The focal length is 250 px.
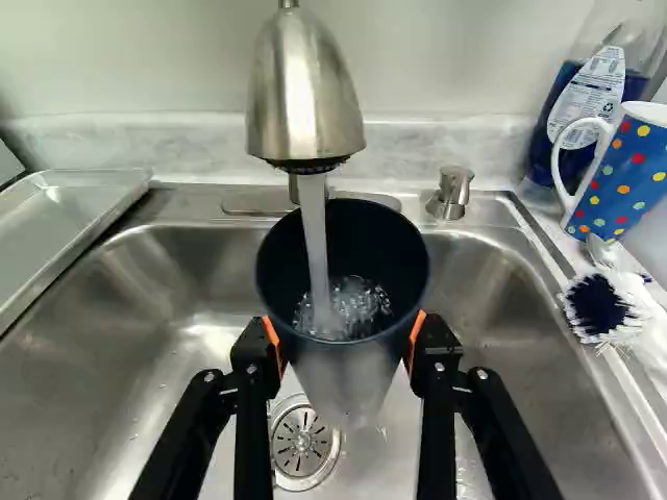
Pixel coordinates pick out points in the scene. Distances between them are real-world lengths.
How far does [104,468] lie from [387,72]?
637mm

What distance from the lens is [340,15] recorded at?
299 mm

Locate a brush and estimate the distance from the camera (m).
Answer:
(598, 308), 0.207 m

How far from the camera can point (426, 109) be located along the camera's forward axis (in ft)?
1.215

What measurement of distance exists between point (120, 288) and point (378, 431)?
0.419 meters

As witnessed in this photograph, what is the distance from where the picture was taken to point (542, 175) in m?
0.349

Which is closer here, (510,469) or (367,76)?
(510,469)

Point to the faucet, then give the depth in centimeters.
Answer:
(304, 99), 9.4 centimeters

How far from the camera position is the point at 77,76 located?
0.352m

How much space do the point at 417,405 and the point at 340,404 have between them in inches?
12.10

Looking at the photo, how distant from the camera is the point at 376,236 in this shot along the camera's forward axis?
0.148 meters

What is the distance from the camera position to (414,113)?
0.372m

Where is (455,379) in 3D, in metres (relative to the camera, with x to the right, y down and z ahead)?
(0.055, 0.058, 0.122)

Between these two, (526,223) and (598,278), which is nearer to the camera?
(598,278)

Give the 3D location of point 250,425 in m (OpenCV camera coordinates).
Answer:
(-0.036, 0.065, 0.098)

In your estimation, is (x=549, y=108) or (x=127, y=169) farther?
(x=127, y=169)

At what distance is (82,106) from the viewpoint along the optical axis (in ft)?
1.258

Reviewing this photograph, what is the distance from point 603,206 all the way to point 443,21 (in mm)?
290

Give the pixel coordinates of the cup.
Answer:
(342,380)

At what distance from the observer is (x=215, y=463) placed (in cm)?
33.8
